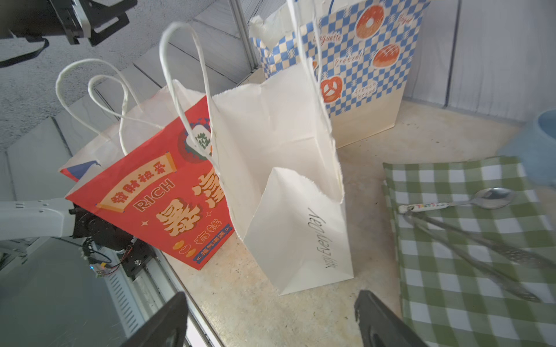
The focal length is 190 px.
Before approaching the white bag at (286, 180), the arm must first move 0.9 cm to the right and 1.2 cm up.
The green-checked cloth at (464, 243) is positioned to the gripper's right.
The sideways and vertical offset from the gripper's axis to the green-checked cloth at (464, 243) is 30.8 cm to the right and 13.2 cm down.
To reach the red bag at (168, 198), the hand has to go left.
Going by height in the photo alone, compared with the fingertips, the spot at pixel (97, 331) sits lower.
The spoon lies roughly 42.9 cm from the fingertips.
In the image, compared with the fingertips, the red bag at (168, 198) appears higher.
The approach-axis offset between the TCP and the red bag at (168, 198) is 19.1 cm.
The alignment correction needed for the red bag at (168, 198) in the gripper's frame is 16.3 cm to the left and 6.1 cm down.
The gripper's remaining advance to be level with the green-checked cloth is 18.4 cm.
